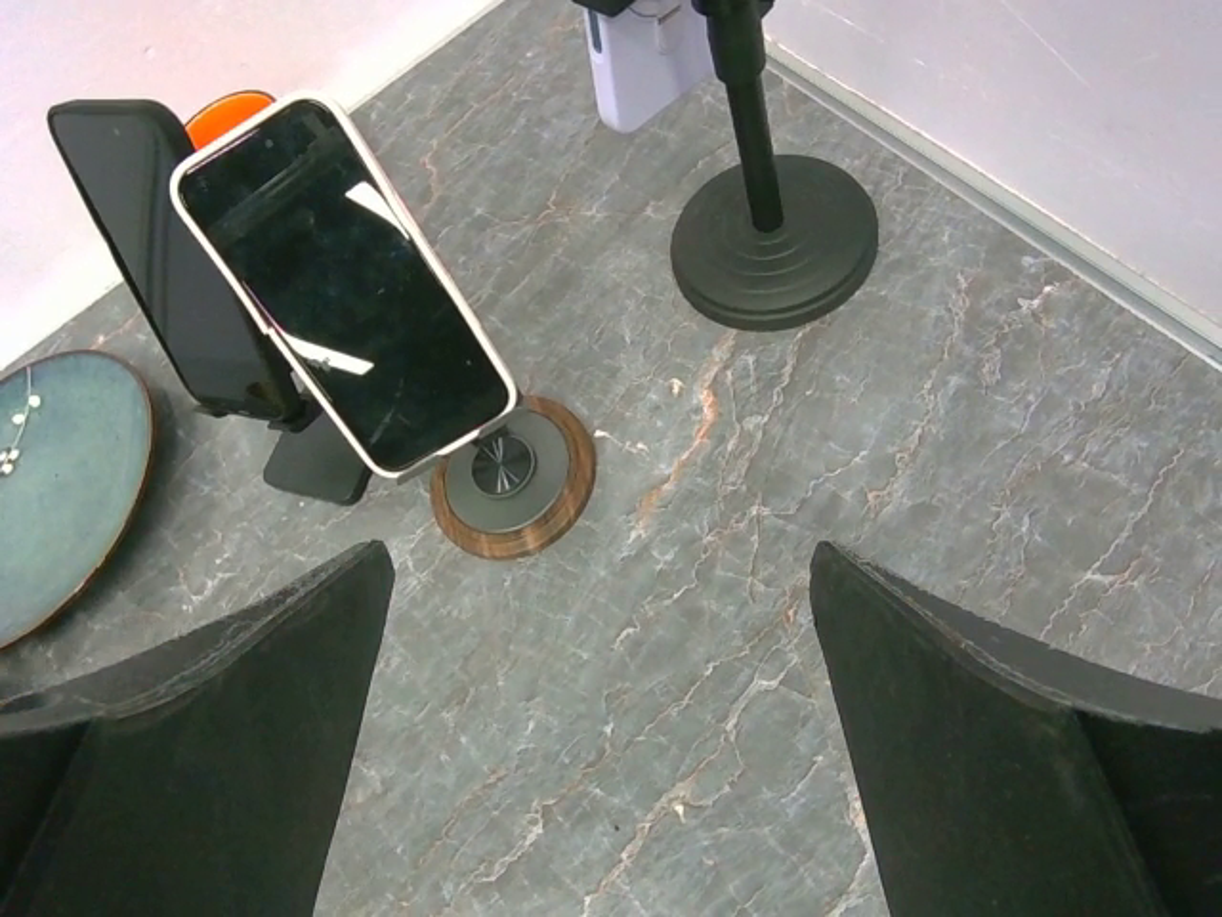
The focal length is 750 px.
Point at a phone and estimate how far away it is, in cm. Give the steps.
Location: (291, 201)
Edges: (238, 128), (453, 450)
Apparent size = √((453 - 238)² + (450 - 128)²) = 387 px
True size ≈ 15.0 cm
Depth = focal length × true size / apparent size = 750 × 15.0 / 387 = 29.1 cm
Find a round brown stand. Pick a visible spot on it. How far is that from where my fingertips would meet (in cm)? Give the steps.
Where the fingertips would meet: at (597, 564), depth ≈ 14.9 cm
Round brown stand: at (510, 491), depth ≈ 38.7 cm
Ahead = object depth - fingertip depth = 38.7 - 14.9 = 23.8 cm
Right of the fingertips ≈ -4.8 cm
Down from the fingertips ≈ -0.4 cm
Distance = √(ahead² + right² + down²) = √(23.8² + (-4.8)² + (-0.4)²) = 24.3 cm
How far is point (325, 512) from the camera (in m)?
0.432
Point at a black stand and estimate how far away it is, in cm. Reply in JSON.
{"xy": [774, 243], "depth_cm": 39.5}
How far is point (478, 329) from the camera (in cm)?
31.7
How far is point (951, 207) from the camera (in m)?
0.398
